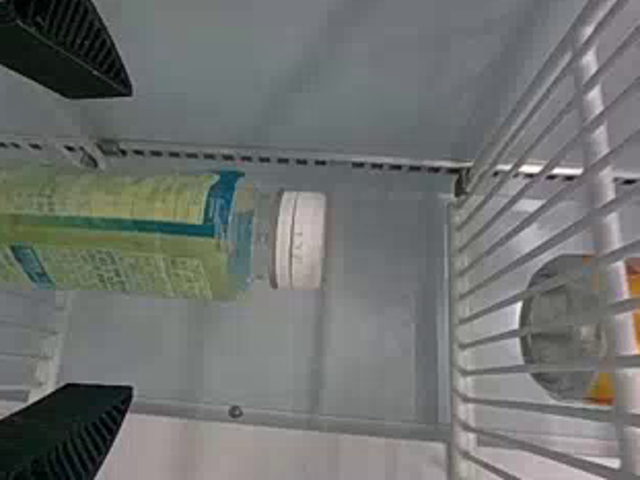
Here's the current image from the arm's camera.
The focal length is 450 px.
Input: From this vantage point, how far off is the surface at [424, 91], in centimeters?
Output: about 25.6 centimetres
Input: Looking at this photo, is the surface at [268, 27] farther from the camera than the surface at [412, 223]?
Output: no
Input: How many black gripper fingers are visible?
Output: There are two black gripper fingers visible.
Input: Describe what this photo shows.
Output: A bottle with a green and blue label lies across the view, with its white cap pointing right, in front of a pale grey surface. White wire racks stand on both sides, and a rounded grey and orange item can be seen behind the right one. Two black gripper fingers reach in from the left edge.
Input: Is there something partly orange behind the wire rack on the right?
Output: Yes, a rounded grey and orange item is behind that rack.
